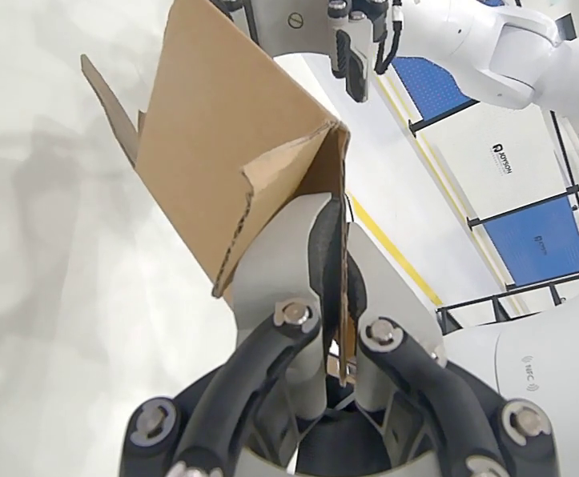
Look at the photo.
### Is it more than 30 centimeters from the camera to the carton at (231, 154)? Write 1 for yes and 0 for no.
0

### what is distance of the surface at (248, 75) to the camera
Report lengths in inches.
Looks like 4.9 inches.

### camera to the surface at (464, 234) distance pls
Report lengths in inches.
Its depth is about 148.1 inches.

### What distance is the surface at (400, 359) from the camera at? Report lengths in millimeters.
I'd estimate 80 millimeters.

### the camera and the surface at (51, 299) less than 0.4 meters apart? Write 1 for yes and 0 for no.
1

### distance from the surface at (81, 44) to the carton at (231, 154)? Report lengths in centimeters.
My estimate is 26.4 centimeters.

